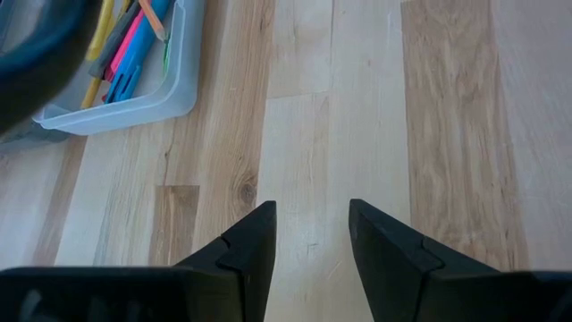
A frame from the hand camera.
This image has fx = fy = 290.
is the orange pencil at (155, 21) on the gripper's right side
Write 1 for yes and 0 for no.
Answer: 0
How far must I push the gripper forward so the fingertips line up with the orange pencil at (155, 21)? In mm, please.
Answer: Something like 162 millimetres.
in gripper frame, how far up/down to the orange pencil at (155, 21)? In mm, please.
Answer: Go 84 millimetres up.
